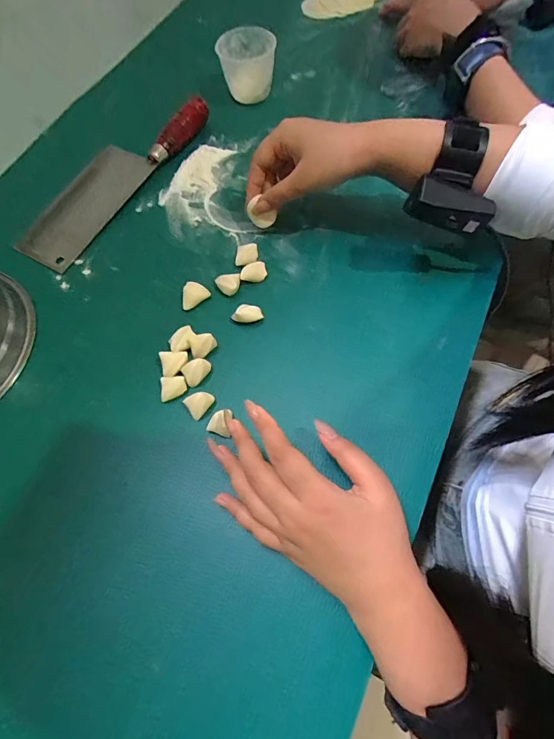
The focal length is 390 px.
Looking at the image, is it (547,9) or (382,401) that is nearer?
(382,401)

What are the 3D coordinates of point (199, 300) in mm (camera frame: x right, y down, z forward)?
(-78, -69, 390)

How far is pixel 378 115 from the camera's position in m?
0.523

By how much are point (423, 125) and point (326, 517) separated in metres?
0.326

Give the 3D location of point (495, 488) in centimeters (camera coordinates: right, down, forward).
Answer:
(18.9, 10.3, 33.6)

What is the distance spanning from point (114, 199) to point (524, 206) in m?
0.420

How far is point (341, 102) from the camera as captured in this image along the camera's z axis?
0.532m

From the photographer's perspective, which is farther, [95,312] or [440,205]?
[95,312]

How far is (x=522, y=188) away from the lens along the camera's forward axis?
320 millimetres

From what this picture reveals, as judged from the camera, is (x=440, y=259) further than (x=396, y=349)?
Yes

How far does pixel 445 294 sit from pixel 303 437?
203mm

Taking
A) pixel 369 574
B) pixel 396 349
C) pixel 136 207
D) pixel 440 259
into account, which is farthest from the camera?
pixel 136 207

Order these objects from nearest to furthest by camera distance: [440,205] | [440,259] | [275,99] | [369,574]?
[369,574] → [440,205] → [440,259] → [275,99]

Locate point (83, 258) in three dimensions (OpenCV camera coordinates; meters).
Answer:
(-0.213, -0.122, 0.425)

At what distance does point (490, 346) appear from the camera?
71.5cm

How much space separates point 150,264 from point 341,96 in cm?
36.4

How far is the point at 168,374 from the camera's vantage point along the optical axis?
0.355 meters

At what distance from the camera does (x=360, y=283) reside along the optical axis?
39.8cm

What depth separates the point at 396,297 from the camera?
39.0cm

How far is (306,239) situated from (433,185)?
14.3 cm

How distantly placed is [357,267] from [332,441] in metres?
0.200

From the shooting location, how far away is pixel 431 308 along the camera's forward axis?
38.3 cm

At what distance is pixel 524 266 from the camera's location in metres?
0.583
